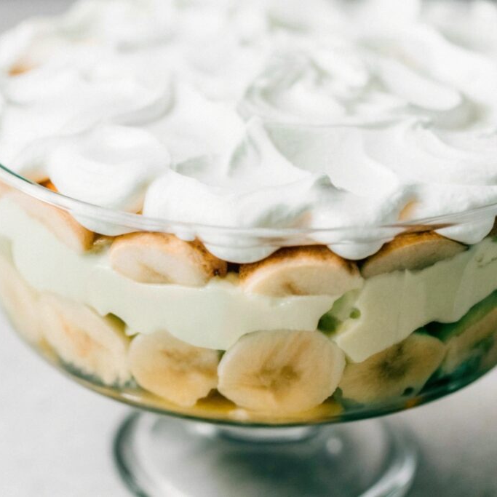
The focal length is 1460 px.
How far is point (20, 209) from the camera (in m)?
0.386
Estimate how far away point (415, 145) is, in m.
0.397
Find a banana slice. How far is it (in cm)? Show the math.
Location: (280, 370)
Edge pixels: (217, 378), (343, 364)
Size in the image = sqrt((343 - 217)^2 + (378 - 364)^2) = 127 px
Actual size: about 3.2 cm
Depth = focal length * actual size / size in the image = 1460 * 3.2 / 127 = 36.8 cm
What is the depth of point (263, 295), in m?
0.358
